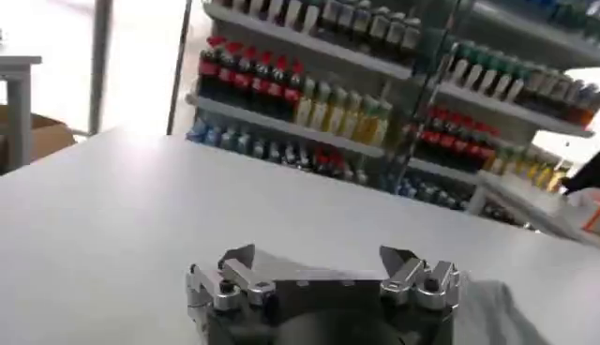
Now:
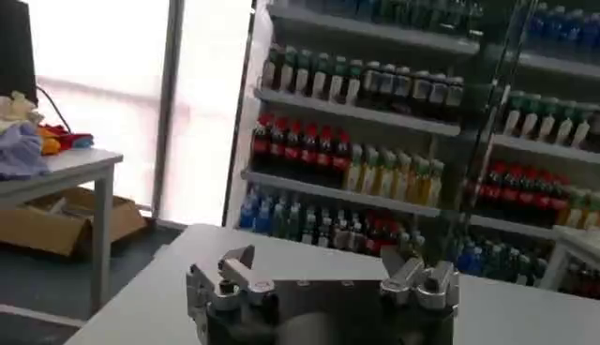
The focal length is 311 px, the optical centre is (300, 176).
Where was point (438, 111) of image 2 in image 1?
[393, 51]
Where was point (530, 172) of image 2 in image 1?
[467, 122]
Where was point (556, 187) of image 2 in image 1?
[487, 138]
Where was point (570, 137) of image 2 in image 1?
[506, 92]
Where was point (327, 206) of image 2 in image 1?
[276, 140]
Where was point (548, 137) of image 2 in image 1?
[488, 89]
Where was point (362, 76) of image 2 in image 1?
[322, 4]
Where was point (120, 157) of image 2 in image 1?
[37, 57]
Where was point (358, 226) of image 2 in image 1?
[305, 161]
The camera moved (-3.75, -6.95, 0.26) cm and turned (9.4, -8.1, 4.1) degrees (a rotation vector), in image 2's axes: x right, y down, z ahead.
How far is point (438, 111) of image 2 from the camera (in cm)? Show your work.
Match in image 1: (393, 51)
Lens distortion: small
Without the rotation = (393, 51) rotated by (-9.4, 8.1, -4.1) degrees = (429, 95)
Disparity in y = 95 - 111 = -16 px
Pixels from centre = 95 - 176 = -81 px
Depth = (focal length · move down - pixels from centre · move ahead) / disparity = (311 · (-6.95) - (-81) · 0.26) / (-16) = (-2161.45 - (-21.06)) / (-16) = -2140.39 / (-16) = 133.8 cm
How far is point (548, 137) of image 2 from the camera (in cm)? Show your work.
Match in image 1: (488, 89)
Lens distortion: small
Without the rotation = (488, 89) rotated by (-9.4, 8.1, -4.1) degrees = (540, 121)
Disparity in y = 121 - 137 = -16 px
Pixels from centre = 121 - 176 = -55 px
Depth = (focal length · move down - pixels from centre · move ahead) / disparity = (311 · (-6.95) - (-55) · 0.26) / (-16) = (-2161.45 - (-14.3)) / (-16) = -2147.15 / (-16) = 134.2 cm
